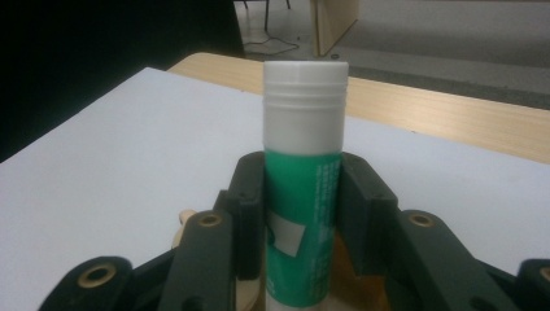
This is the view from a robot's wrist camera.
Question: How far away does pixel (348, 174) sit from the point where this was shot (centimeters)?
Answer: It's about 8.3 cm away.

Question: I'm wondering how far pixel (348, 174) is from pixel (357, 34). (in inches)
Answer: Close to 79.2 in.

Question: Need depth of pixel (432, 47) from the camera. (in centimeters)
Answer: Roughly 160.7 cm from the viewpoint.

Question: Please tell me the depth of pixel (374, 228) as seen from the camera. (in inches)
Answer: 2.8 in or so.

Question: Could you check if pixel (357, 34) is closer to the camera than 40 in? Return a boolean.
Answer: false

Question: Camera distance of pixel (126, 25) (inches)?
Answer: 35.9 in, roughly.

